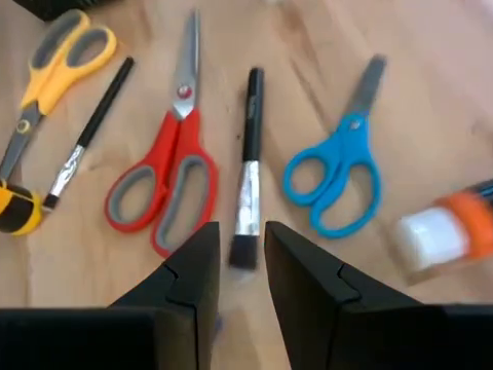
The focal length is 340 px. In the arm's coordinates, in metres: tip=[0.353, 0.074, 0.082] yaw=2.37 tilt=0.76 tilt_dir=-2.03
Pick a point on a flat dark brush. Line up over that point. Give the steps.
Flat dark brush: pixel (249, 175)
Spot straight below the gripper: (281, 268)
Offset right in the image ≈ -0.015 m
Offset up in the image ≈ 0.057 m
Image right, in the arm's axes = (cos(yaw), sin(yaw)) = (cos(2.37), sin(2.37)) = (-0.717, 0.697)
Image up, in the arm's axes = (-sin(yaw), cos(yaw)) = (-0.697, -0.717)
Move = offset right × image right + offset up × image up = -0.015 × (-0.717, 0.697) + 0.057 × (-0.697, -0.717) = (-0.029, -0.051) m
New position = tip + move = (0.353, 0.074) + (-0.029, -0.051) = (0.324, 0.023) m
Distance to move = √((-0.029)² + (-0.051)²) = 0.059 m
Lined up to begin with (within 0.02 m)? 0.059 ≥ 0.02, so no
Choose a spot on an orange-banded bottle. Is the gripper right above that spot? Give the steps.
Orange-banded bottle: pixel (476, 217)
Spot straight below the gripper: (281, 268)
Offset right in the image ≈ 0.093 m
Offset up in the image ≈ 0.018 m
Image right, in the arm's axes = (cos(yaw), sin(yaw)) = (cos(2.37), sin(2.37)) = (-0.717, 0.697)
Image up, in the arm's axes = (-sin(yaw), cos(yaw)) = (-0.697, -0.717)
Move = offset right × image right + offset up × image up = 0.093 × (-0.717, 0.697) + 0.018 × (-0.697, -0.717) = (-0.079, 0.052) m
New position = tip + move = (0.353, 0.074) + (-0.079, 0.052) = (0.274, 0.126) m
Distance to move = √((-0.079)² + 0.052²) = 0.095 m
Lined up (within 0.02 m)? 0.095 ≥ 0.02, so no
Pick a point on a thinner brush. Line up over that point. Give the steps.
Thinner brush: pixel (90, 127)
Spot straight below the gripper: (281, 268)
Offset right in the image ≈ -0.135 m
Offset up in the image ≈ 0.107 m
Image right, in the arm's axes = (cos(yaw), sin(yaw)) = (cos(2.37), sin(2.37)) = (-0.717, 0.697)
Image up, in the arm's axes = (-sin(yaw), cos(yaw)) = (-0.697, -0.717)
Move = offset right × image right + offset up × image up = -0.135 × (-0.717, 0.697) + 0.107 × (-0.697, -0.717) = (0.022, -0.171) m
New position = tip + move = (0.353, 0.074) + (0.022, -0.171) = (0.375, -0.097) m
Distance to move = √(0.022² + (-0.171)²) = 0.172 m
Lined up to begin with (within 0.02 m)? 0.172 ≥ 0.02, so no
